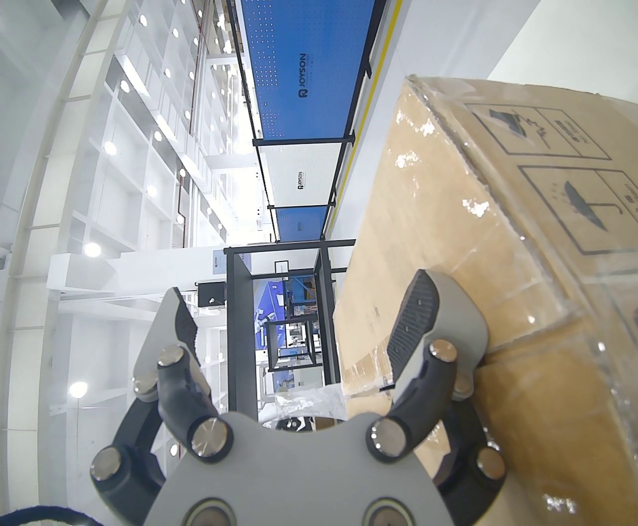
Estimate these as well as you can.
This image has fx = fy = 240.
1. Tell me the distance from the viewpoint to the spot at (335, 68).
1.81 meters
2. What distance separates the spot at (133, 146) from the camera?
4.03 meters
3. Give me the direct distance from the spot at (73, 62) to the spot at (166, 327).
5.14 meters
4. Give the depth of the spot at (374, 103) relative to the camera.
1.92 meters
5. Find the depth of the spot at (166, 327).
0.09 meters
6. What's the depth of the spot at (321, 164) in this frame?
2.56 meters
7. In this picture, how far from the camera is the spot at (73, 62)?
2.89 meters
